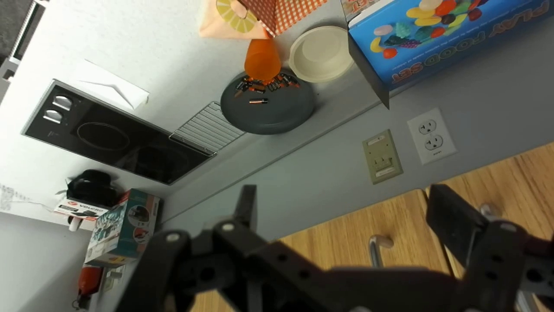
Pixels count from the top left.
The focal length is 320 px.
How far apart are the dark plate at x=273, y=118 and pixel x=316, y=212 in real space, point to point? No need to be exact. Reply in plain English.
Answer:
I'd say 299 mm.
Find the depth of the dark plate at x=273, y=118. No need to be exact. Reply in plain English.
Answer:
Approximately 914 mm.
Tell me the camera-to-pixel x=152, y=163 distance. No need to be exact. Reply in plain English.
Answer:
1131 mm or so.
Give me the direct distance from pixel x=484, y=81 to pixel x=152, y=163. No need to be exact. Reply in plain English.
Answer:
That's roughly 1009 mm.
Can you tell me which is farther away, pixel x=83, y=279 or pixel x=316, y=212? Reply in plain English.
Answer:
The farther one is pixel x=83, y=279.
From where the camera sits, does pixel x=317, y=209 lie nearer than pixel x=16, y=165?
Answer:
Yes
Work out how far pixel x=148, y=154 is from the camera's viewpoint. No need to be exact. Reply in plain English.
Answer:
About 1088 mm.
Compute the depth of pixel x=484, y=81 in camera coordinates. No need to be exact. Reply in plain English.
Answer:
Roughly 621 mm from the viewpoint.
